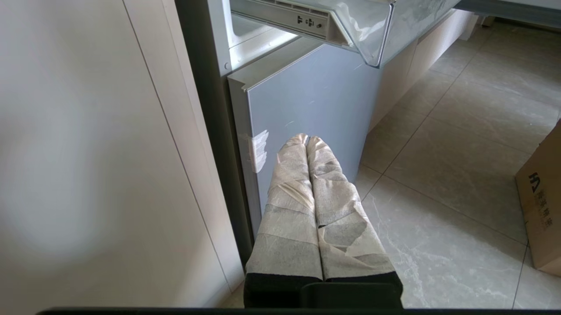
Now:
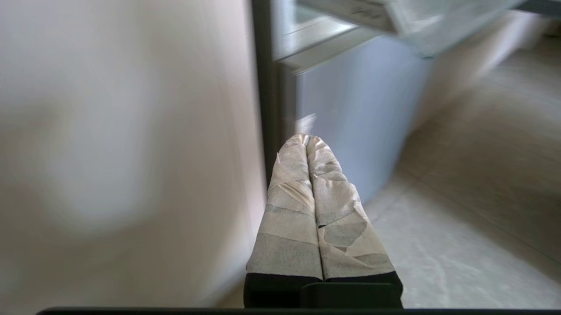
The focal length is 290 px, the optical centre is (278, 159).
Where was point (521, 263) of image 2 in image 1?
[484, 245]
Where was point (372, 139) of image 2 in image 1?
[333, 144]
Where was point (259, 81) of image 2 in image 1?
[204, 99]
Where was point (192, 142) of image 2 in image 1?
[135, 175]
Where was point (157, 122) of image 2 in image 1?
[86, 161]
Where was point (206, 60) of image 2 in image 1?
[137, 85]
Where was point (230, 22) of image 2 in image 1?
[160, 41]
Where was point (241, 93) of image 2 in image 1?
[186, 116]
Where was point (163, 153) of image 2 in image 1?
[100, 193]
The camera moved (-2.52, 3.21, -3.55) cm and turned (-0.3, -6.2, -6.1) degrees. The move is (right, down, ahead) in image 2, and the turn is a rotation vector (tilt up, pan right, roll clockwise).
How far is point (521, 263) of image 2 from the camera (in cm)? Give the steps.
Same point in image 1: (484, 245)
Lens distortion: small
Without the rotation = (484, 245) rotated by (0.3, 6.2, 6.1) degrees = (523, 276)
Shift in y = 276 - 263 = 13 px
Pixels from centre = 276 - 159 = 117 px
Depth = (focal length * move down - pixels from centre * move ahead) / shift = (290 * 3.21 - 117 * (-3.55)) / 13 = (930.9 - (-415.35)) / 13 = 1346.25 / 13 = 103.6 cm
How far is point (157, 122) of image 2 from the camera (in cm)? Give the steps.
Same point in image 1: (86, 161)
Lens distortion: small
Without the rotation = (86, 161) rotated by (0.3, 6.2, 6.1) degrees = (129, 142)
Shift in x = 129 - 157 = -28 px
Pixels from centre = 129 - 278 = -149 px
Depth = (focal length * move right - pixels from centre * move ahead) / shift = (290 * (-2.52) - (-149) * (-3.55)) / (-28) = (-730.8 - 528.95) / (-28) = -1259.75 / (-28) = 45.0 cm
